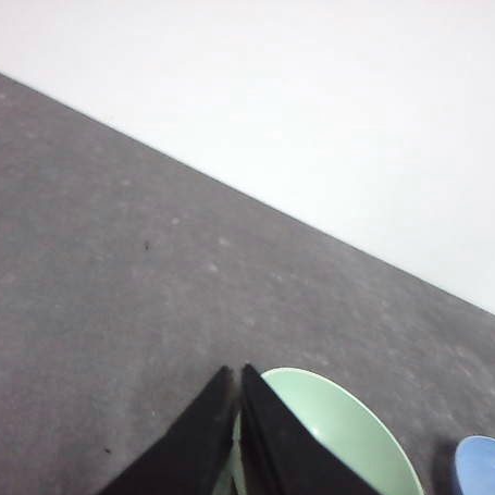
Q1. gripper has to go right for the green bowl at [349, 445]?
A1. Yes

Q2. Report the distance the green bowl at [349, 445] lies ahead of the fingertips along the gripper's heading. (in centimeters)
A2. 18.9

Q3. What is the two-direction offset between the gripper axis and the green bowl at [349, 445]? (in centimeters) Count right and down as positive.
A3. [8.1, 18.4]

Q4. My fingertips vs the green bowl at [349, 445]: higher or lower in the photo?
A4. Higher

